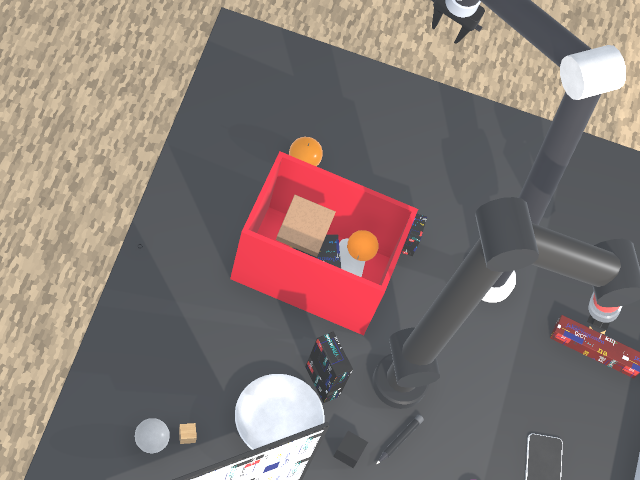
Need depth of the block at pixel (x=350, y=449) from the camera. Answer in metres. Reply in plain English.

I'd estimate 2.7 m.

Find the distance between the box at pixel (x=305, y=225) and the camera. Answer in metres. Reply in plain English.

About 2.8 m from the camera.

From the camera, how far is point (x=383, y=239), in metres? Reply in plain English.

That's 2.9 m.

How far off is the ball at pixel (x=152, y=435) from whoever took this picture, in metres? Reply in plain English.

It's about 2.6 m away.

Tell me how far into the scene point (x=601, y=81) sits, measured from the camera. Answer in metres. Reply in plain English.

It's about 2.3 m away.

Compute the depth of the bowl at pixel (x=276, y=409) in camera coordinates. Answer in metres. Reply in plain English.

Close to 2.8 m.

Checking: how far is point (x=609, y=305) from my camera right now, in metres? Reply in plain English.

Approximately 2.4 m.

